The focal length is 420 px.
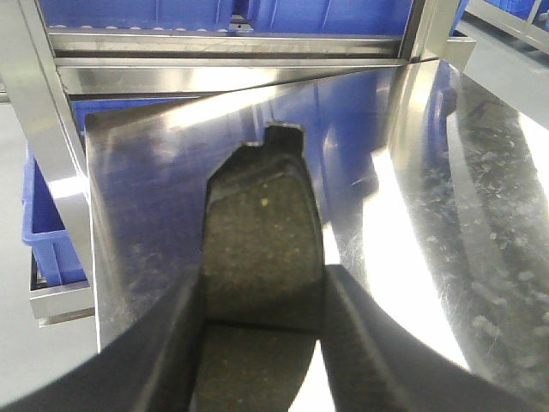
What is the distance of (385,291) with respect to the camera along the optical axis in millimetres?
383

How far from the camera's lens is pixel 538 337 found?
35.6 cm

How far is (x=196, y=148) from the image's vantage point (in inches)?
21.29

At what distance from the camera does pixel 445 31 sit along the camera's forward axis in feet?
2.390

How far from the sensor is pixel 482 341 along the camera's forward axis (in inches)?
13.88

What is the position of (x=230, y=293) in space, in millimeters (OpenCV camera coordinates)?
(-9, 27, 110)

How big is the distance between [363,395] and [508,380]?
328mm

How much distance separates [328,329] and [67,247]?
0.768 m

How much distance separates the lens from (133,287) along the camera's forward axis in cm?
37.8

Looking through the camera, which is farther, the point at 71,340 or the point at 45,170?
the point at 71,340

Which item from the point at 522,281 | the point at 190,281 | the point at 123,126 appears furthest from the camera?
the point at 123,126

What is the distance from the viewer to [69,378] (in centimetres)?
6.9

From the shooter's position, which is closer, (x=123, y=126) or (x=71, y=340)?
(x=123, y=126)

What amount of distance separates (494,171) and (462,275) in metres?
0.186

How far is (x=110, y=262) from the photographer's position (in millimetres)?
398

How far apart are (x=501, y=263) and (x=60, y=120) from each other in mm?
556

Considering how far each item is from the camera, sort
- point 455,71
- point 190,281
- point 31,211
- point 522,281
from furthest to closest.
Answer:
point 31,211, point 455,71, point 522,281, point 190,281

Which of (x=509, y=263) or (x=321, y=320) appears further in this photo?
(x=509, y=263)

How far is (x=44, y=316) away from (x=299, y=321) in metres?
0.870

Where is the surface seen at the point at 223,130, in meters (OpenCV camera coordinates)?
(-0.054, -0.078, 0.573)

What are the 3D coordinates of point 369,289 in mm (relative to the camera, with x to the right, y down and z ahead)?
(96, 92, 384)

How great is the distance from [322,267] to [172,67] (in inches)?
21.46

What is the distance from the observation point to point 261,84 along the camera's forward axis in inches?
26.46
